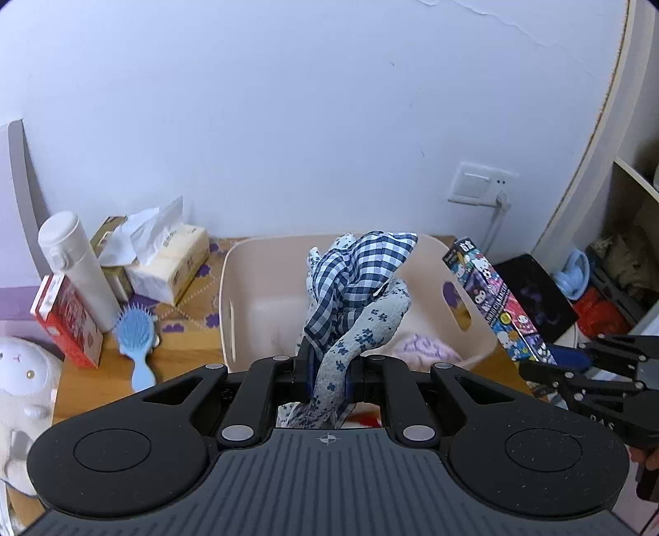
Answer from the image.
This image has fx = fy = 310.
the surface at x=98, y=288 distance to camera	32.6 centimetres
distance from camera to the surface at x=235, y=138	41.4 centimetres
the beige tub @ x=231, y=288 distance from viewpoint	38.6 centimetres
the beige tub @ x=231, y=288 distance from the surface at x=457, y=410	35.8 centimetres
